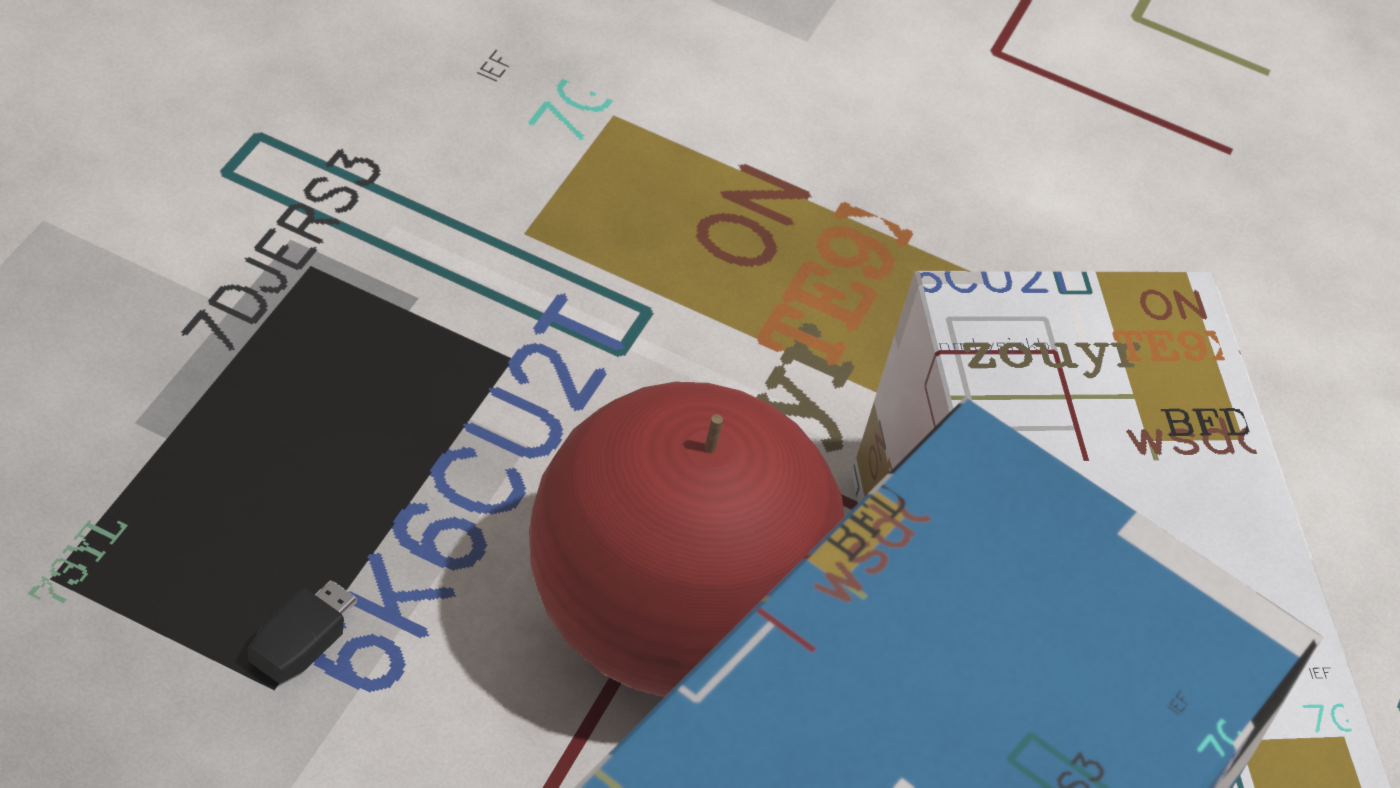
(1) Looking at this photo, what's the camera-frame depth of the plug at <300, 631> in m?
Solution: 0.552
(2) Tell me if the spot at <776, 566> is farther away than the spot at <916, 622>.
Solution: Yep
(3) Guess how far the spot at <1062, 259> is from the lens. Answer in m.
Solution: 0.673
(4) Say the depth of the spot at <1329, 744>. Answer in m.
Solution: 0.489
